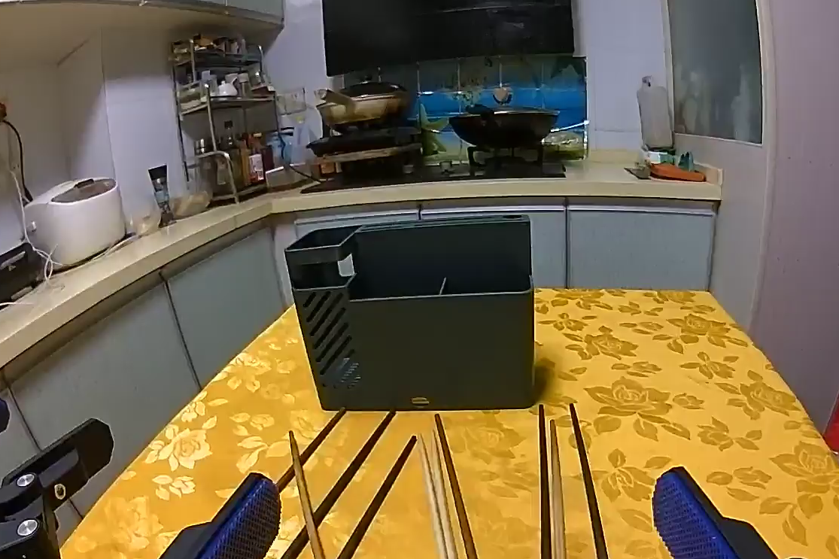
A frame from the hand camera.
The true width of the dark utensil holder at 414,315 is 21 cm.
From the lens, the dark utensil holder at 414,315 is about 39 cm away.
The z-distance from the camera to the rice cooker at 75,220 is 79 cm.
